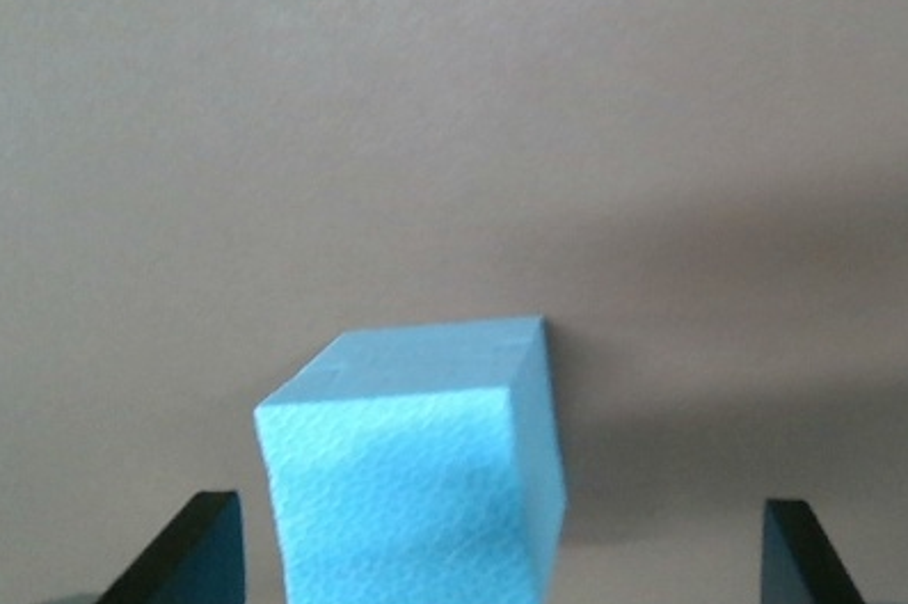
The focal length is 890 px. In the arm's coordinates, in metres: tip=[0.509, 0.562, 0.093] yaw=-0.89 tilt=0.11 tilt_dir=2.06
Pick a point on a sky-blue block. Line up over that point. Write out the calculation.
Sky-blue block: pixel (412, 458)
Where the gripper would land: (555, 393)
Gap right in the image ≈ -0.027 m
Gap up in the image ≈ -0.004 m
Image right, in the arm's axes = (cos(yaw), sin(yaw)) = (cos(-0.89), sin(-0.89)) = (0.629, -0.777)
Image up, in the arm's axes = (-sin(yaw), cos(yaw)) = (0.777, 0.629)
Move = gap right × image right + gap up × image up = -0.027 × (0.629, -0.777) + (-0.004) × (0.777, 0.629) = (-0.020, 0.018) m
New position = tip + move = (0.509, 0.562) + (-0.020, 0.018) = (0.489, 0.580) m
Distance to move = √((-0.020)² + 0.018²) = 0.027 m
Lined up to begin with (within 0.02 m)? 0.027 ≥ 0.02, so no
